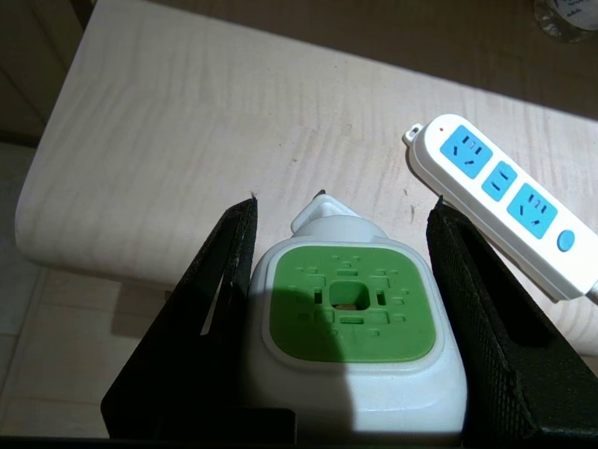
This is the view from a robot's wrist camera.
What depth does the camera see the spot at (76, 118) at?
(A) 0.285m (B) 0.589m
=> A
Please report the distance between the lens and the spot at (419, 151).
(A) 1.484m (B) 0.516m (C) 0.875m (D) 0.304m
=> D
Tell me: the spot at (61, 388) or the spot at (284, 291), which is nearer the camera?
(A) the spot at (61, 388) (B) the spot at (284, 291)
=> B
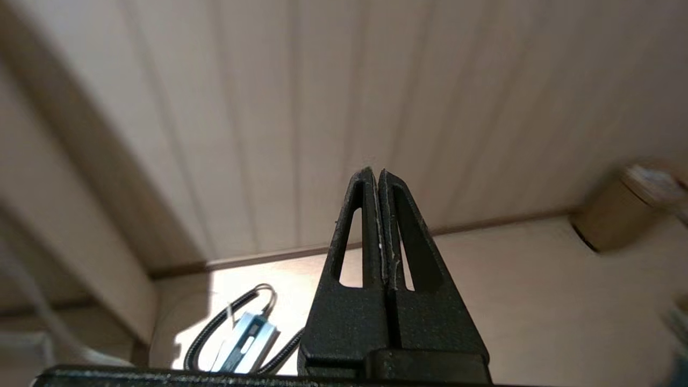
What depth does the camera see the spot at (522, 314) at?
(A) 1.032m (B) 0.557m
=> A
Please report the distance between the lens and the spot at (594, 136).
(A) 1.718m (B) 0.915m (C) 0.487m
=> B
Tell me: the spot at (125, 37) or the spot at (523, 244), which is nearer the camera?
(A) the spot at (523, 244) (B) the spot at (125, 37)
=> B
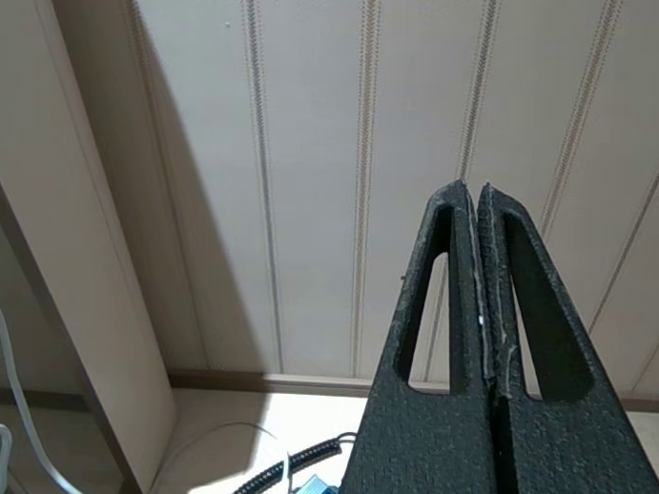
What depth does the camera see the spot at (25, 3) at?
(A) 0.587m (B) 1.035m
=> A
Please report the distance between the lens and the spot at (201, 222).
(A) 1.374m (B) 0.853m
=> B
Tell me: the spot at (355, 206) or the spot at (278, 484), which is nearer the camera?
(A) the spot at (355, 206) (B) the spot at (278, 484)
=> A
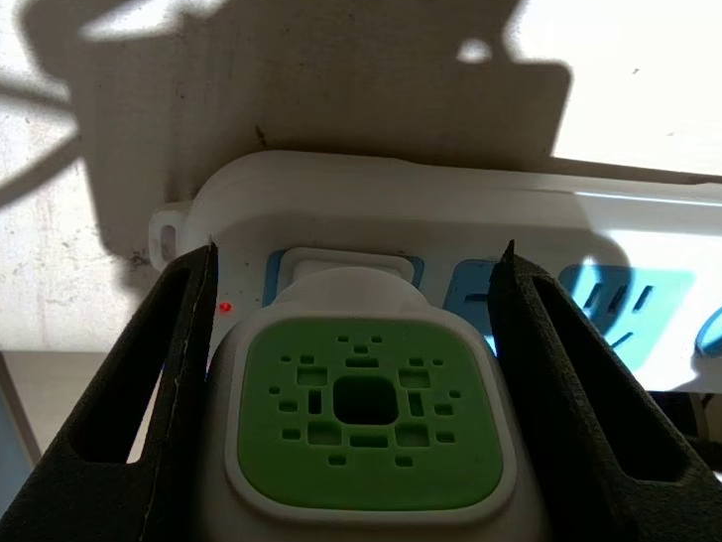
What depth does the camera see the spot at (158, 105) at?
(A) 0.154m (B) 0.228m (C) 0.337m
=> A
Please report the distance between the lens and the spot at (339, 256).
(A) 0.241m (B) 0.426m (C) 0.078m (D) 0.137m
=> D
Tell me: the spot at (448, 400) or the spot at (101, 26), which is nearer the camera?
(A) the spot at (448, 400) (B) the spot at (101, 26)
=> A
